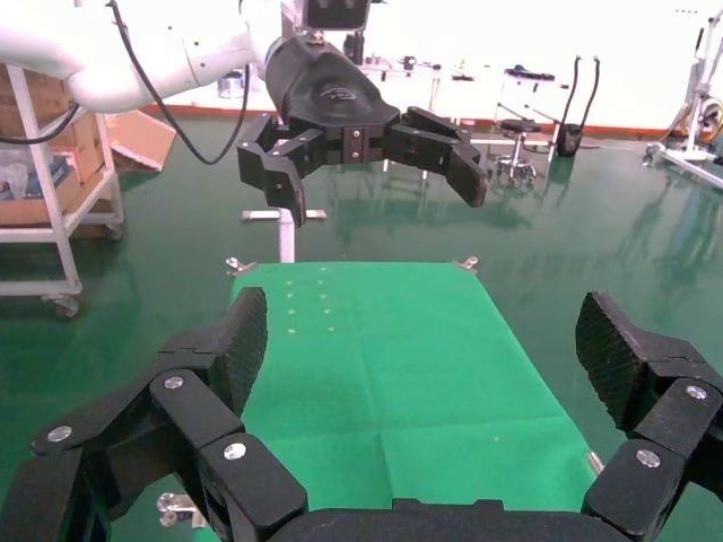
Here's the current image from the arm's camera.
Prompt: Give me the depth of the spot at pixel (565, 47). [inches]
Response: 172.2 in.

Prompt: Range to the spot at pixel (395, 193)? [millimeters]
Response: 3601 mm.

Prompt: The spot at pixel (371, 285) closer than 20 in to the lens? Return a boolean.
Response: False

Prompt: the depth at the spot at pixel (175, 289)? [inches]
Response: 89.4 in.

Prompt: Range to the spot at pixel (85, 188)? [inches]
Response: 88.8 in.

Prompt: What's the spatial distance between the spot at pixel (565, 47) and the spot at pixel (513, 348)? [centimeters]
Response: 431.6 cm.

